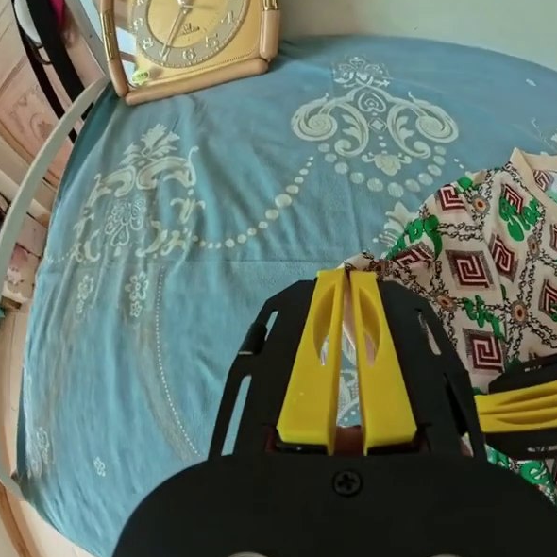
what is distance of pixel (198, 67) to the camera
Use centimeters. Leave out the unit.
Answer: 44.3
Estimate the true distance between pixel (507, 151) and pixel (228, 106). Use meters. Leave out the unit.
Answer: 0.448
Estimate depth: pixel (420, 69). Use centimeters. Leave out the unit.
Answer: 34.7
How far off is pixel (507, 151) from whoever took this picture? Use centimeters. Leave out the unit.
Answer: 25.6
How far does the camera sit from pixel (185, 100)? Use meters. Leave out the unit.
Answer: 0.446
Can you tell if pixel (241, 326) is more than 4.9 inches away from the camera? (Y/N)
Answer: Y.
